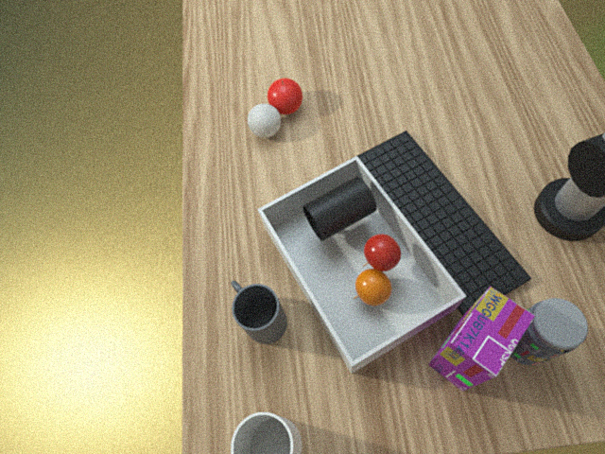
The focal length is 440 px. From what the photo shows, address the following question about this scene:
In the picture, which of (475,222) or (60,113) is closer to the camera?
(475,222)

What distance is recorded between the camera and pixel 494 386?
0.666 meters

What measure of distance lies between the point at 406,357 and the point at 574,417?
0.808 ft

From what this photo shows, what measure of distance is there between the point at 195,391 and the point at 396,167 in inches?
20.81

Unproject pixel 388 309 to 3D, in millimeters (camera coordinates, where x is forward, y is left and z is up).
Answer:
(728, -143, -137)

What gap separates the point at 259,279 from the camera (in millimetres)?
777

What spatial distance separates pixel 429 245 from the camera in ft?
2.481

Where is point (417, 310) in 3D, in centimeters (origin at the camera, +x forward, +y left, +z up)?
(72.3, -18.9, -13.8)

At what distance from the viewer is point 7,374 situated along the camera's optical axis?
4.751 feet

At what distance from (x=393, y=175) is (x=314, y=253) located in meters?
0.210

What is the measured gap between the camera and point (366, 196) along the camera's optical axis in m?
0.714

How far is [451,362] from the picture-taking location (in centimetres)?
59.4

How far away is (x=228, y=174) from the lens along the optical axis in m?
0.880

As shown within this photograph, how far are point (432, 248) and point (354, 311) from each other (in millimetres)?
172

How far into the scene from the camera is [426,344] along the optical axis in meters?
0.701

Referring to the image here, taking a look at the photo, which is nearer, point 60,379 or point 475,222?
point 475,222

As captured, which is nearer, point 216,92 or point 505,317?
point 505,317
